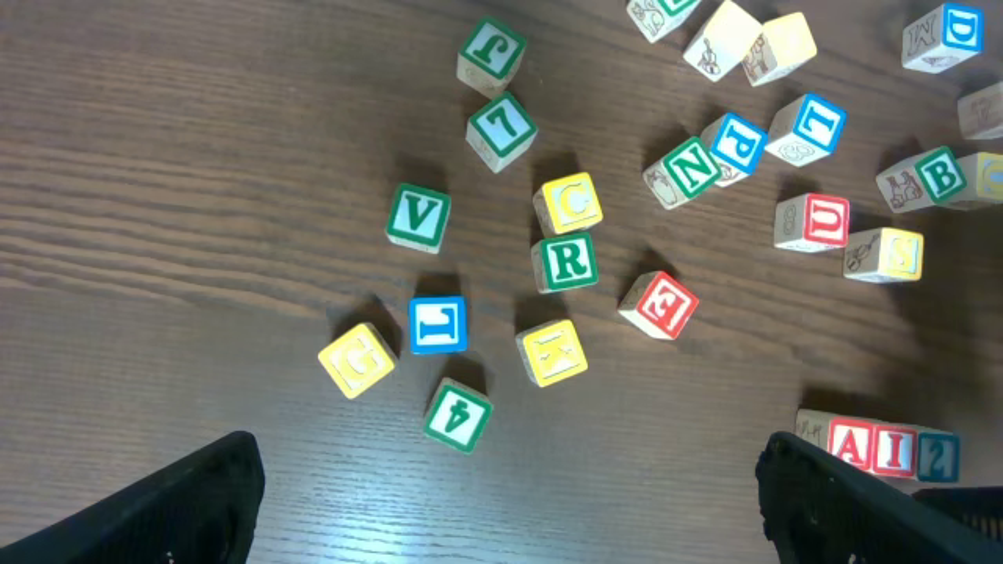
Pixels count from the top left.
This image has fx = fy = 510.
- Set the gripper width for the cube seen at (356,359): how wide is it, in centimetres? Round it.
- Looks like 3 centimetres.
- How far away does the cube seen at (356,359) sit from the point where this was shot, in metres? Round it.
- 0.27 metres or so.
